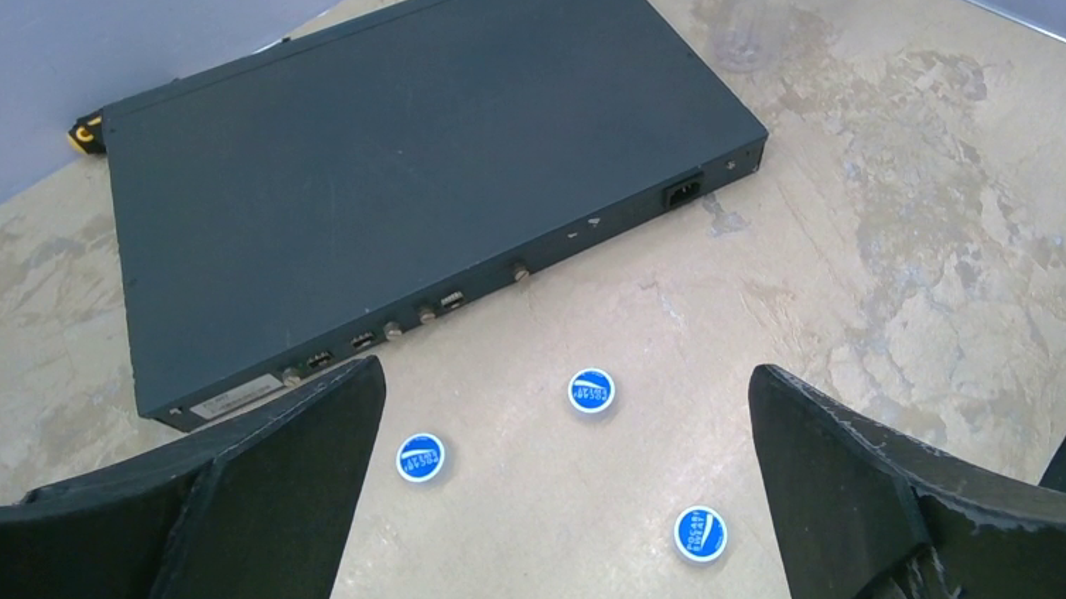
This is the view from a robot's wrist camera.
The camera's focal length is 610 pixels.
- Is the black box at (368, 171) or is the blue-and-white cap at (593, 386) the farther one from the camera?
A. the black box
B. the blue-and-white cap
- A
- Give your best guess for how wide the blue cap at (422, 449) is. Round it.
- 3 cm.
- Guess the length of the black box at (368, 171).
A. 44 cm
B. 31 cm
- A
